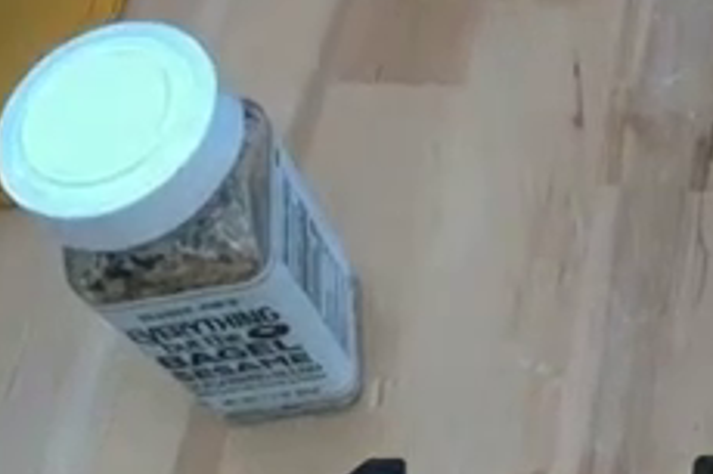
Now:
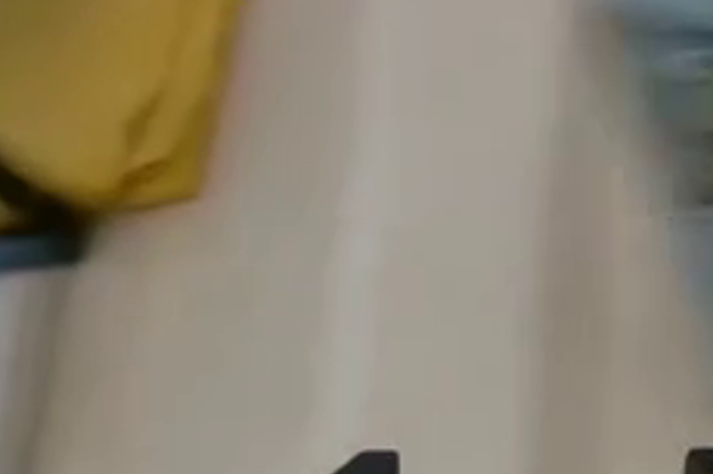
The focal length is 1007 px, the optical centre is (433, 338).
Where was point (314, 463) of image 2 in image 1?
[69, 390]
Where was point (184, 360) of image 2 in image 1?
[2, 313]
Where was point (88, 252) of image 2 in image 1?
out of view
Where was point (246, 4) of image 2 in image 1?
hidden
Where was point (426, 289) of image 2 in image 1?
hidden
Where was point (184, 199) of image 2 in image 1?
hidden
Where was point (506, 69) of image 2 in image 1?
hidden
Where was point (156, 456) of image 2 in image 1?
out of view
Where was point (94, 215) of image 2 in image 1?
out of view
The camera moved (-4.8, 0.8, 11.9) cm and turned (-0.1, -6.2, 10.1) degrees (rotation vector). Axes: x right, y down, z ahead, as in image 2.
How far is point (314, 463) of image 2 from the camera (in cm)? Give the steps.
Same point in image 1: (69, 390)
Lens distortion: small
Corrected for the turn = (69, 390) rotated by (0.1, 6.2, -10.1) degrees = (201, 438)
Disparity in x = 201 - 314 = -113 px
Pixels from centre = 201 - 433 = -232 px
Depth = (focal length * move right - pixels from centre * move ahead) / disparity = (1007 * (-4.8) - (-232) * 11.9) / (-113) = (-4833.6 - (-2760.8)) / (-113) = -2072.8 / (-113) = 18.3 cm
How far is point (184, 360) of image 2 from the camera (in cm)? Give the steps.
Same point in image 1: (2, 313)
Lens distortion: small
Corrected for the turn = (2, 313) rotated by (0.1, 6.2, -10.1) degrees = (127, 376)
Disparity in x = 127 - 184 = -57 px
Pixels from centre = 127 - 433 = -306 px
Depth = (focal length * move right - pixels from centre * move ahead) / disparity = (1007 * (-4.8) - (-306) * 11.9) / (-57) = (-4833.6 - (-3641.4)) / (-57) = -1192.2 / (-57) = 20.9 cm
